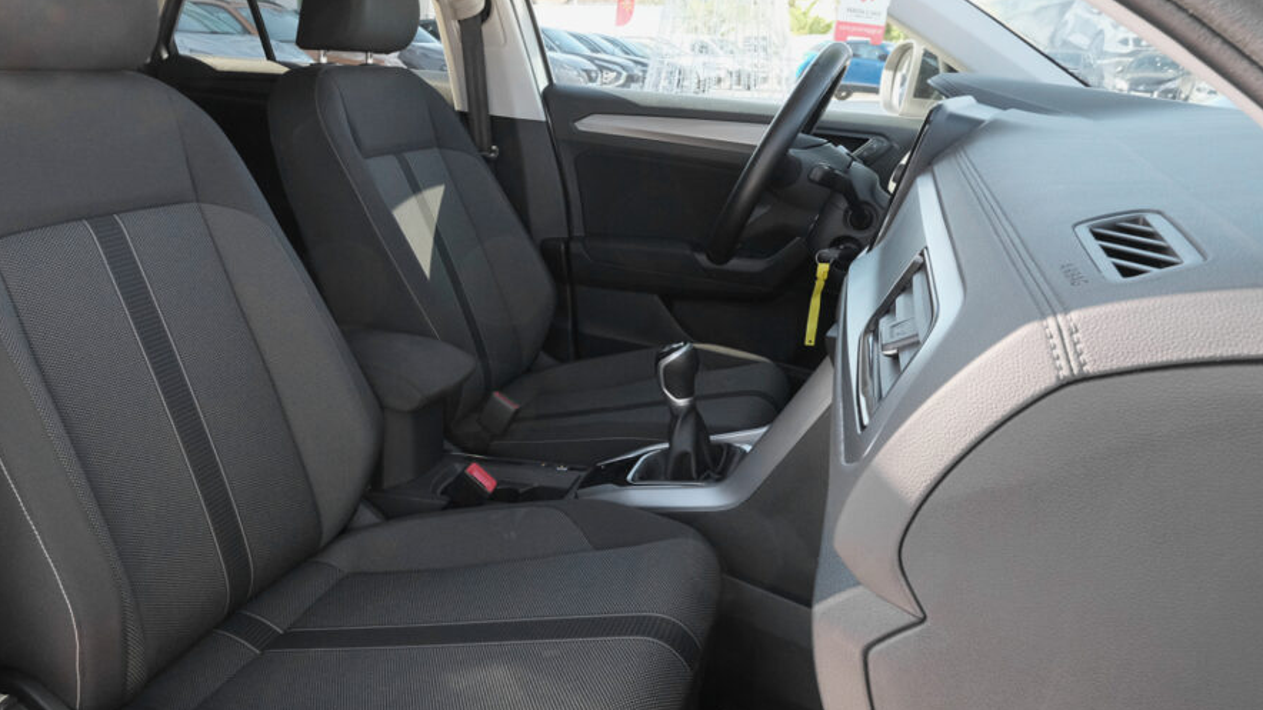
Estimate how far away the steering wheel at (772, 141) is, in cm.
143.7
